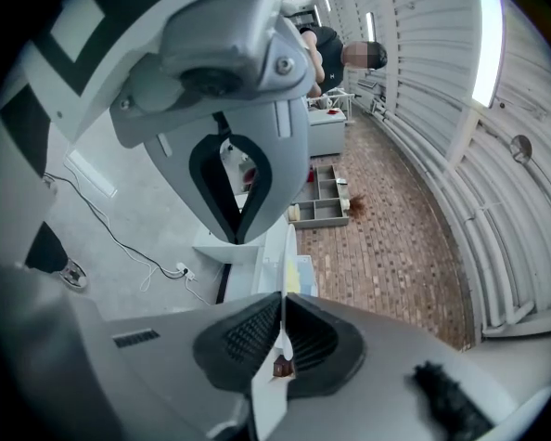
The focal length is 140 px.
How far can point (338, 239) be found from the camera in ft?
4.050

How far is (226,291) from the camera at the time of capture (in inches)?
47.97

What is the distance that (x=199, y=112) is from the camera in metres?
0.064

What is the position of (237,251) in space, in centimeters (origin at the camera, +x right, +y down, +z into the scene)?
(-29.0, 22.9, 102.4)

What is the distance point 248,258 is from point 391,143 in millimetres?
2777

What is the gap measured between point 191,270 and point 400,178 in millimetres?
2446

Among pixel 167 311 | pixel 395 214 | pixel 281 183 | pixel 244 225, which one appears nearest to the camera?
pixel 281 183

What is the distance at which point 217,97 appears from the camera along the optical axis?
0.058m

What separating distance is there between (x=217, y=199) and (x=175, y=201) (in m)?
1.116

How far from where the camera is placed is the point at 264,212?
0.107 meters

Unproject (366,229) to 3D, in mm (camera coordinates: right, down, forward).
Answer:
(873, 88, 1184)

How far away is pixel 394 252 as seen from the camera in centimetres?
98.5

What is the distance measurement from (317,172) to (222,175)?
1762 mm

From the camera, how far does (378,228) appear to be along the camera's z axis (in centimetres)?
115.1

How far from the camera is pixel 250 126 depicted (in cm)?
6.9

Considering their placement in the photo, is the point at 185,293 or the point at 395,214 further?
the point at 395,214

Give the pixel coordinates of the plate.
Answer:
(285, 263)

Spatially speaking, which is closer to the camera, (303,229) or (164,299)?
(164,299)
